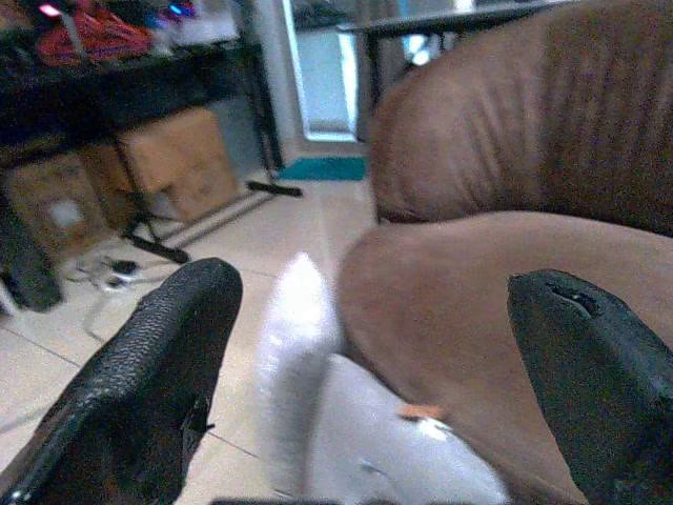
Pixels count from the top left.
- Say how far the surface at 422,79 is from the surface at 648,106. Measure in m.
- Straight line: 0.365 m.
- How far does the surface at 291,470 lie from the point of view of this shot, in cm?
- Roughly 70.3 cm from the viewpoint.
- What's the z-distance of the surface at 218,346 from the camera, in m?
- Estimated at 0.086 m.
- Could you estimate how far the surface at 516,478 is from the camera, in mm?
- 425 mm or so.
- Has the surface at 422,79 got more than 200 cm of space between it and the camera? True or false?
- false
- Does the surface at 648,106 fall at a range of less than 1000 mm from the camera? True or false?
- true
